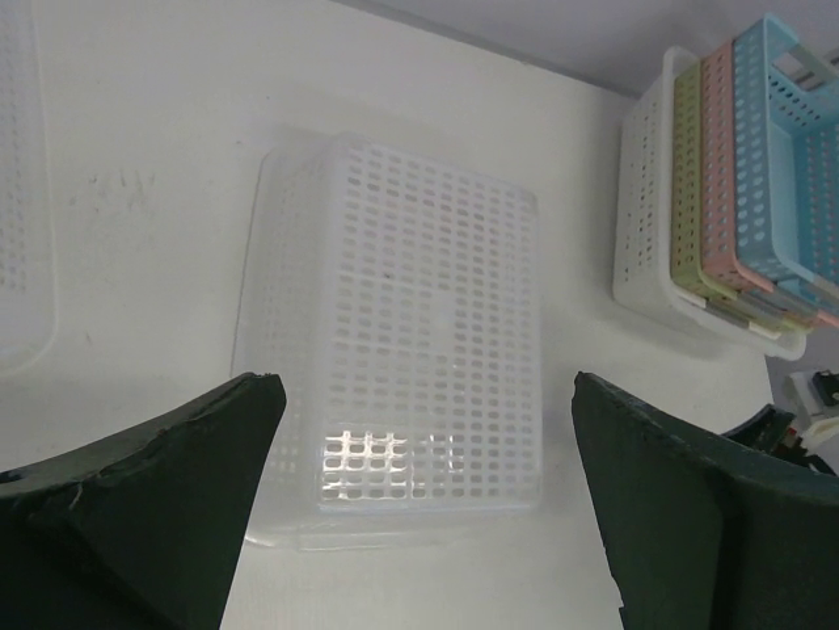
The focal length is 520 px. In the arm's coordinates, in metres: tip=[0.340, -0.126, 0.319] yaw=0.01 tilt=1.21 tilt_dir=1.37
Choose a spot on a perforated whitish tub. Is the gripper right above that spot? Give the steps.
Perforated whitish tub: at (391, 292)
Spot straight below the gripper: (238, 434)
Gap right in the image ~ 0.078 m
Gap up in the image ~ 0.097 m
Image right, in the arm's axes = (cos(yaw), sin(yaw)) = (cos(0.01), sin(0.01)) = (1.000, 0.010)
Image up, in the arm's axes = (-sin(yaw), cos(yaw)) = (-0.010, 1.000)
Move = gap right * image right + gap up * image up = 0.078 * (1.000, 0.010) + 0.097 * (-0.010, 1.000) = (0.077, 0.098) m
New position = tip + move = (0.340, -0.126) + (0.077, 0.098) = (0.417, -0.028) m
Distance to move = sqrt(0.077**2 + 0.098**2) = 0.125 m
Lined up (within 0.02 m)? 0.125 >= 0.02, so no
